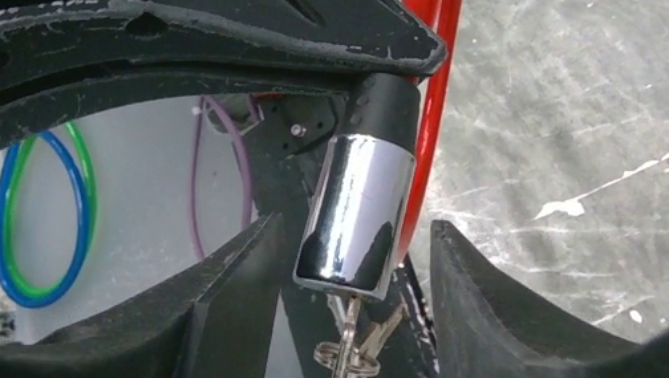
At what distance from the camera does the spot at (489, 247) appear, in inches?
Around 16.5 inches
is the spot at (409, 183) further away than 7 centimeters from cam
Yes
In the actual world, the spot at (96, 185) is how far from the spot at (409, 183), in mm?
Around 597 millimeters
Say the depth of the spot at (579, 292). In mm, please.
Around 380 millimeters
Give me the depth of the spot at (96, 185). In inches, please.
Around 26.6 inches
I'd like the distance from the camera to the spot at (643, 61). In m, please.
Around 0.378 meters
